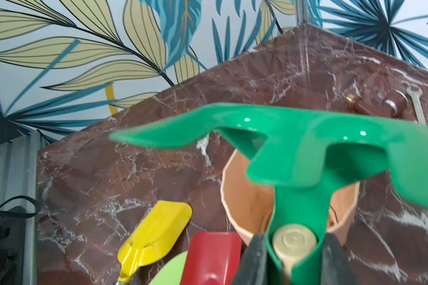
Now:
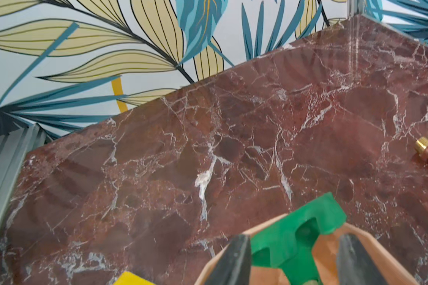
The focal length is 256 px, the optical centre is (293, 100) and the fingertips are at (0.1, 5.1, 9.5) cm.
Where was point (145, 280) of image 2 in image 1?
[175, 202]
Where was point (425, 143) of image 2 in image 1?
[351, 97]
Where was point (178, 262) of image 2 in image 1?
[196, 191]
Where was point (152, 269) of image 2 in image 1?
[177, 198]
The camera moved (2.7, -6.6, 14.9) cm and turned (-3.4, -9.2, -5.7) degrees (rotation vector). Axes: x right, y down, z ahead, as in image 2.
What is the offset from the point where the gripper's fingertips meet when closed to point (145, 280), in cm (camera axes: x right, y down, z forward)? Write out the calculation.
In image 1: (175, 202)
Lens distortion: small
With the camera's turn undone = (175, 202) rotated by (3.4, 9.2, 5.7) degrees = (216, 170)
Shift in y = 170 - 280 = -110 px
Pixels from centre = 170 - 100 = 70 px
Depth = (focal length · move down - pixels from centre · move ahead) / shift = (256 · (-6.6) - 70 · 14.9) / (-110) = (-1689.6 - 1043) / (-110) = -2732.6 / (-110) = 24.8 cm
Right of the camera ≈ -14.3 cm
Down from the camera ≈ 16.3 cm
Offset = (right, down, depth) - fingertips = (-14.3, 16.3, 24.8) - (0.1, 5.1, 9.5) = (-14.4, 11.2, 15.3) cm
Between the fingers? no
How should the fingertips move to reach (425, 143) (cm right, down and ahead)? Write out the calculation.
In image 1: (351, 97)
Lens distortion: small, but non-square pixels can throw off triangulation
Depth ≈ 31.0 cm
Right of the camera ≈ 16.0 cm
Down from the camera ≈ 4.9 cm
Offset = (right, down, depth) - fingertips = (16.0, 4.9, 31.0) - (0.1, 5.1, 9.5) = (15.9, -0.2, 21.5) cm
Between the fingers? no
